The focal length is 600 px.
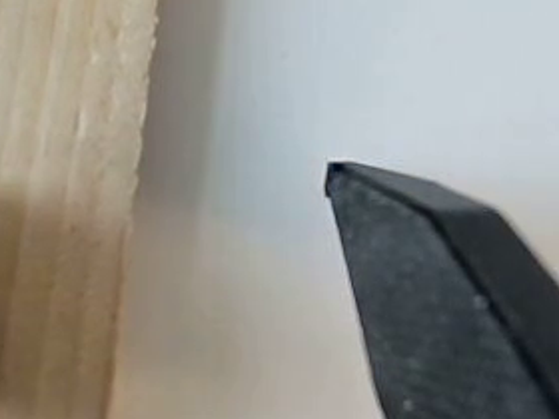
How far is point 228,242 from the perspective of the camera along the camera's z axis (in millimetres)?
112

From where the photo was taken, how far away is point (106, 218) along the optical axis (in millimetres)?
89

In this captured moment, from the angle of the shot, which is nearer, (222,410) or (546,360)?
(546,360)

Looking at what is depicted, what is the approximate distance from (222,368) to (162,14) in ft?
0.214

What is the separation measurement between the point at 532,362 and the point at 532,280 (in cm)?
1.0

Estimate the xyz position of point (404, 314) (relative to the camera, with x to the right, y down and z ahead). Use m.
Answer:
(0.015, 0.013, 0.081)

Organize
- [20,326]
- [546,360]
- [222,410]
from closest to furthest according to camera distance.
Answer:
[546,360] → [20,326] → [222,410]

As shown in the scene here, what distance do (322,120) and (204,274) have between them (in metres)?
0.036

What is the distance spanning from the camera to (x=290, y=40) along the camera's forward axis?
0.115 m

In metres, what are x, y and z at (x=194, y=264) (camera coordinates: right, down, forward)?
(-0.015, 0.010, 0.110)

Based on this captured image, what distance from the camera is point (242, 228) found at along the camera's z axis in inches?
4.42

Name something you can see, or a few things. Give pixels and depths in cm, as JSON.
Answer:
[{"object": "short crossbar", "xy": [68, 86], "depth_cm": 8.8}]

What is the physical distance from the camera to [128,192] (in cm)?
9.0

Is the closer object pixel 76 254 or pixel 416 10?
pixel 76 254

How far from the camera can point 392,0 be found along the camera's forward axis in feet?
0.391

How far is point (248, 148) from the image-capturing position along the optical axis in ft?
0.371

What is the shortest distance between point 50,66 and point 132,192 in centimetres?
2.3

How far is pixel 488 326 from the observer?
6.6 cm
